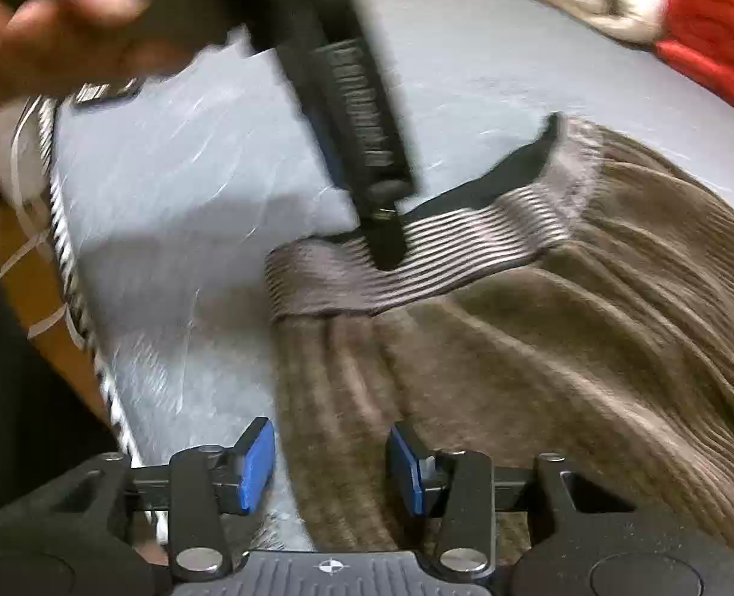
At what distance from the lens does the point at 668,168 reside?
332mm

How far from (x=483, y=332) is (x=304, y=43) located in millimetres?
166

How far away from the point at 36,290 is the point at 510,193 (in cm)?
104.5

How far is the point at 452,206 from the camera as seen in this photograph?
273mm

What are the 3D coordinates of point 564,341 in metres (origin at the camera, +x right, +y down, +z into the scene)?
(0.105, 0.022, 0.223)

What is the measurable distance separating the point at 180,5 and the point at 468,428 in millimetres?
204

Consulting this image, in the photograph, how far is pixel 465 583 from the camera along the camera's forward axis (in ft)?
0.18

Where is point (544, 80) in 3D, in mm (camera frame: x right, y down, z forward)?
(226, -273, 486)

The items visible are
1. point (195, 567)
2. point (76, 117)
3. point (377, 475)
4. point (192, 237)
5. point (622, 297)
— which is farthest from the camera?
point (76, 117)

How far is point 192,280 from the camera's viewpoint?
267mm

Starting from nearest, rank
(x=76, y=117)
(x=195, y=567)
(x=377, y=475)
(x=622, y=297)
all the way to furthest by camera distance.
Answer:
(x=195, y=567) → (x=377, y=475) → (x=622, y=297) → (x=76, y=117)

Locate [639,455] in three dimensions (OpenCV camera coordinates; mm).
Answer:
(132, 72, 177)

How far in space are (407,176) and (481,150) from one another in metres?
0.26

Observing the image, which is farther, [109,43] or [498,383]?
[498,383]

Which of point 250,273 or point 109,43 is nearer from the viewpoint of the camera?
point 109,43

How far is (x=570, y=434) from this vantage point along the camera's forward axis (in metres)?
0.19

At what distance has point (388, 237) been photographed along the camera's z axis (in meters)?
0.17

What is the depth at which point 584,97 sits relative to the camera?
1.539 ft

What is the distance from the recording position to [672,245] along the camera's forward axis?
285 millimetres

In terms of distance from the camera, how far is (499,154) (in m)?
0.37

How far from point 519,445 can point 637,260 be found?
0.17 m

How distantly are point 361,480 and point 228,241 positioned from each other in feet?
0.59

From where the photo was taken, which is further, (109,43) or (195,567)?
(109,43)
